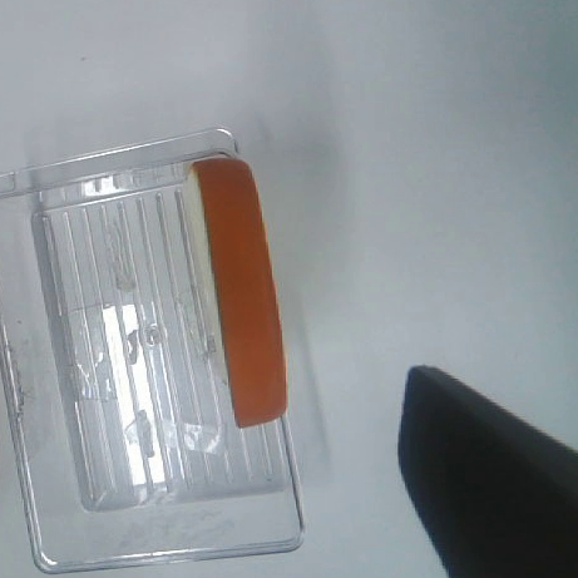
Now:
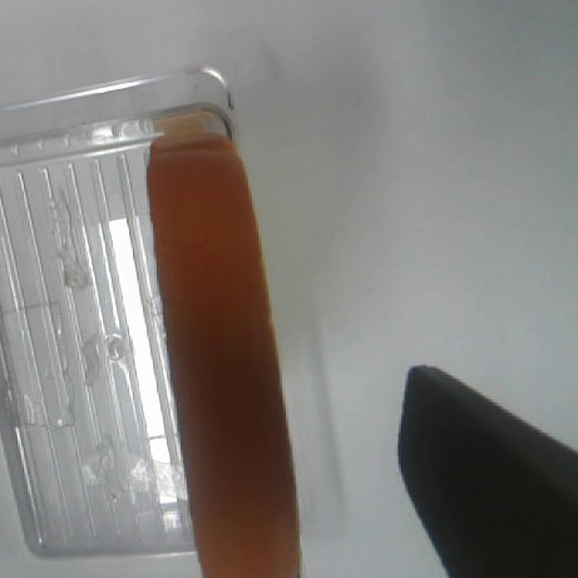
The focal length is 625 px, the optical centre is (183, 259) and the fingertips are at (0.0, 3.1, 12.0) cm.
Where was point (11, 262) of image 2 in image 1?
[76, 274]
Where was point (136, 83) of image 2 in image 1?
[170, 139]
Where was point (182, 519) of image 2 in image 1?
[204, 470]
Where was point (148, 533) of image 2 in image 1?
[177, 484]
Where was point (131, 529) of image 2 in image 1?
[163, 482]
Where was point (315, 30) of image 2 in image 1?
[294, 105]
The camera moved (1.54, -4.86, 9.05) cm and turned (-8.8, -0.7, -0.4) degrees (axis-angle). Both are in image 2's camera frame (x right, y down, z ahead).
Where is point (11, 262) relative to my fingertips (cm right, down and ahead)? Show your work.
In image 1: (76, 274)
Lens distortion: small
Without the rotation = (76, 274) rotated by (8.8, 0.7, 0.4) degrees = (83, 177)
Parallax in y = 177 − 262 = -85 px
Pixels from centre = 177 − 259 = -82 px
Depth = (focal length × move down − pixels from centre × move ahead) / parallax = (625 × (-4.86) − (-82) × 9.05) / (-85) = (-3037.5 − (-742.1)) / (-85) = -2295.4 / (-85) = 27.0 cm
Right of the camera = (x − centre x) × depth / focal length = (11 − 183) × 27.0 / 625 = -7.4 cm
Down from the camera = (y − centre y) × depth / focal length = (262 − 259) × 27.0 / 625 = 0.1 cm
Offset = (right, down, depth) − fingertips = (-7.4, 0.1, 27.0) − (0.0, 3.1, 12.0) = (-7.4, -3.0, 15.0) cm
Would the fingertips close on that exact spot? no
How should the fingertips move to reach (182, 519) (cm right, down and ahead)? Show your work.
In image 1: (204, 470)
Lens distortion: small
Without the rotation = (204, 470) rotated by (8.8, 0.7, 0.4) degrees = (210, 368)
Parallax in y = 368 − 519 = -151 px
Pixels from centre = 368 − 259 = 109 px
Depth = (focal length × move down − pixels from centre × move ahead) / parallax = (625 × (-4.86) − 109 × 9.05) / (-151) = (-3037.5 − 986.45) / (-151) = -4023.95 / (-151) = 26.6 cm
Right of the camera = (x − centre x) × depth / focal length = (182 − 183) × 26.6 / 625 = 0.0 cm
Down from the camera = (y − centre y) × depth / focal length = (519 − 259) × 26.6 / 625 = 11.1 cm
Offset = (right, down, depth) − fingertips = (0.0, 11.1, 26.6) − (0.0, 3.1, 12.0) = (0.0, 8.0, 14.6) cm
Would the fingertips close on that exact spot? no
